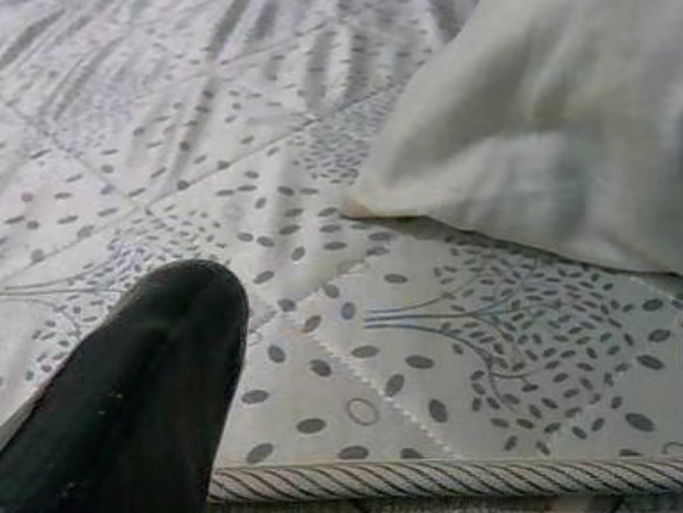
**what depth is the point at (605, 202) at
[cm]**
It's 24.2 centimetres away.

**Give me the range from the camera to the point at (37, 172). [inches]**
Approximately 14.5 inches.

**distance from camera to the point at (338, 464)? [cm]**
The camera is 21.0 centimetres from the point at (338, 464).

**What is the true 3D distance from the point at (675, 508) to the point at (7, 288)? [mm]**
Approximately 258 millimetres.

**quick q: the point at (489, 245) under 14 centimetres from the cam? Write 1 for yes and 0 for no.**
0

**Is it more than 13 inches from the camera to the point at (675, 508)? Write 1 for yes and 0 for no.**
0

